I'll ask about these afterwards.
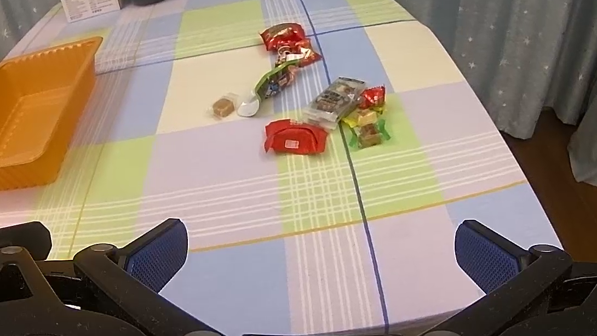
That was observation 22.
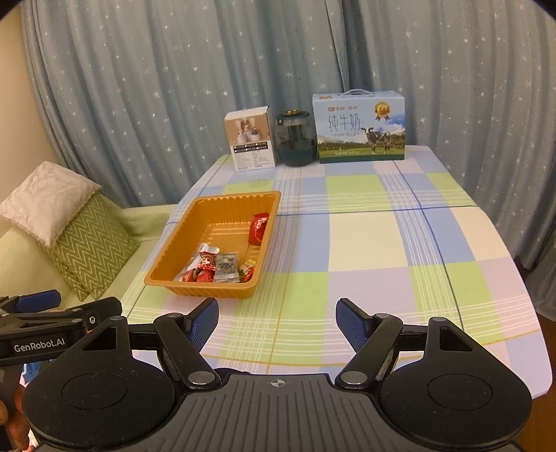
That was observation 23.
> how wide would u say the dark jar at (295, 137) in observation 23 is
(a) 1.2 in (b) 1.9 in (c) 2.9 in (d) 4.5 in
d
